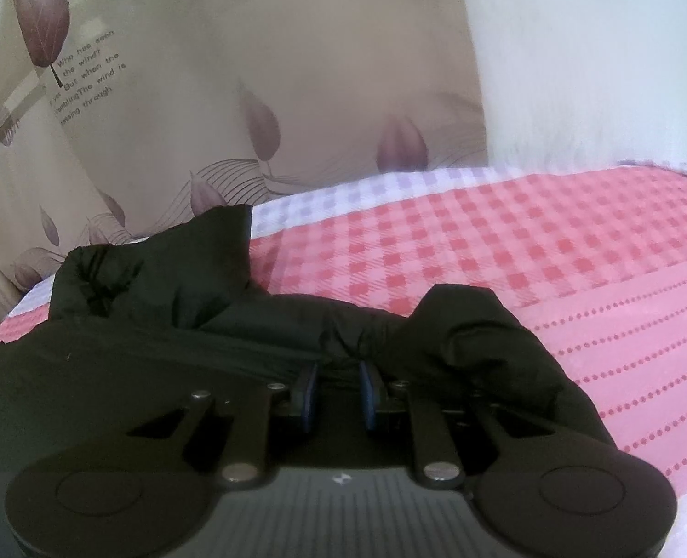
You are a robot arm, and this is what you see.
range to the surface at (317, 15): 0.246 meters.
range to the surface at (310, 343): 0.158 meters.
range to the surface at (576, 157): 0.313 meters.
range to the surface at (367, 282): 0.231 meters.
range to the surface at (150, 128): 0.333 meters.
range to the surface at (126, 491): 0.042 meters.
